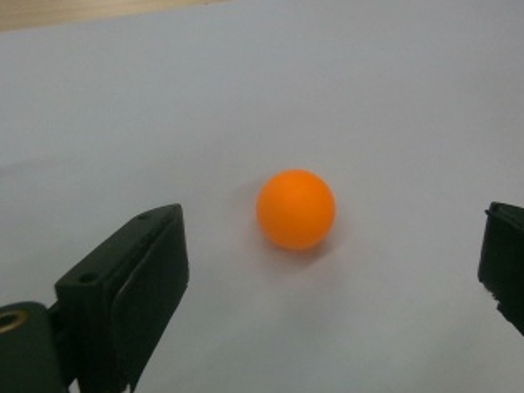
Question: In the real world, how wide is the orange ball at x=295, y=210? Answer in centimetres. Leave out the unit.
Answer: 3.8

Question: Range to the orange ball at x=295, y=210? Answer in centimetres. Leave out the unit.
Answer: 16.8

